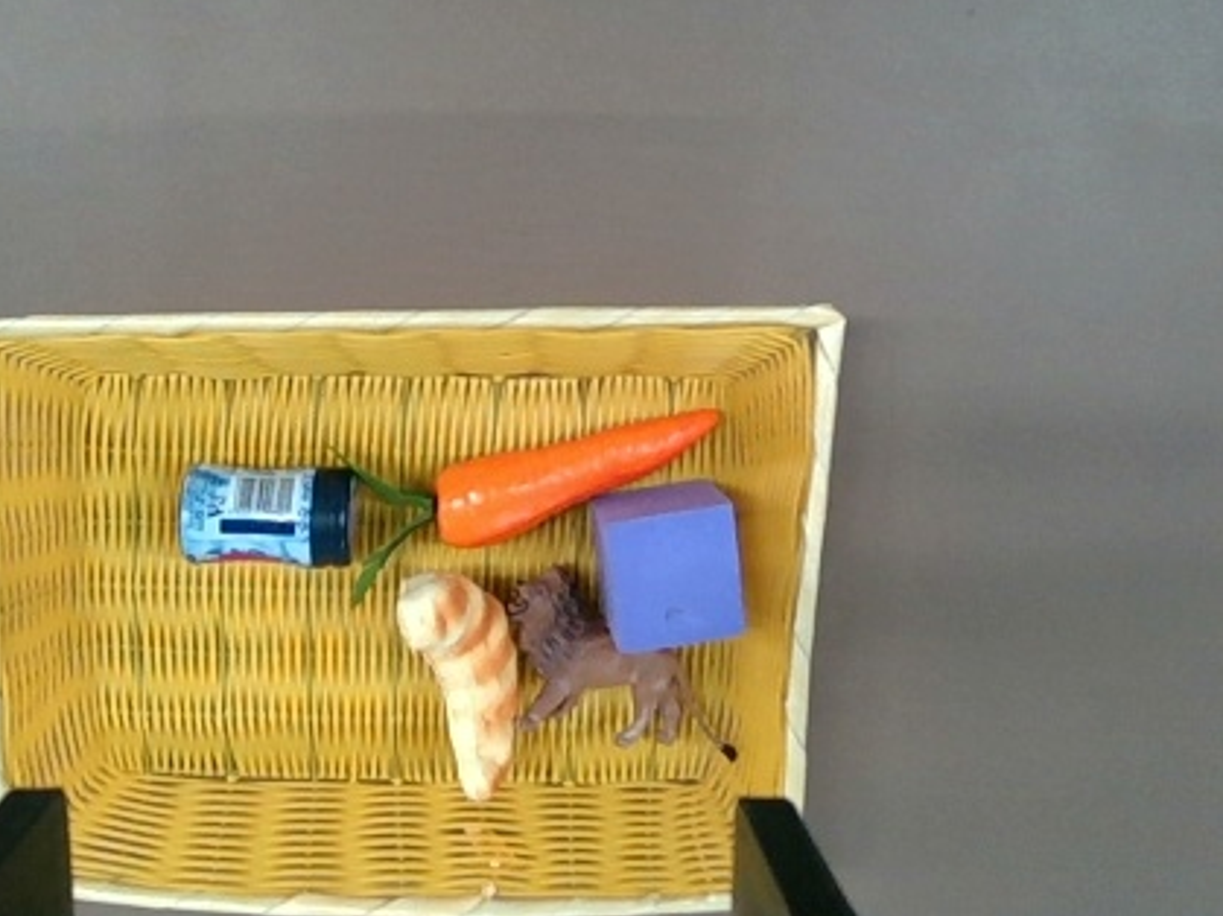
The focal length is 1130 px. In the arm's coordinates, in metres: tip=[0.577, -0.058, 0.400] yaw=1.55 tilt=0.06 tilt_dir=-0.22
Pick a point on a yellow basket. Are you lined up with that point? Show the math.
Yellow basket: at (237, 733)
Spot straight below the gripper: (467, 397)
Gap right in the image ~ -0.119 m
Gap up in the image ~ -0.172 m
Image right, in the arm's axes = (cos(yaw), sin(yaw)) = (cos(1.55), sin(1.55)) = (0.021, 1.000)
Image up, in the arm's axes = (-sin(yaw), cos(yaw)) = (-1.000, 0.021)
Move = gap right * image right + gap up * image up = -0.119 * (0.021, 1.000) + (-0.172) * (-1.000, 0.021) = (0.170, -0.123) m
New position = tip + move = (0.577, -0.058) + (0.170, -0.123) = (0.747, -0.181) m
Distance to move = sqrt(0.170**2 + (-0.123)**2) = 0.210 m
Lined up (within 0.02 m)? 0.210 >= 0.02, so no
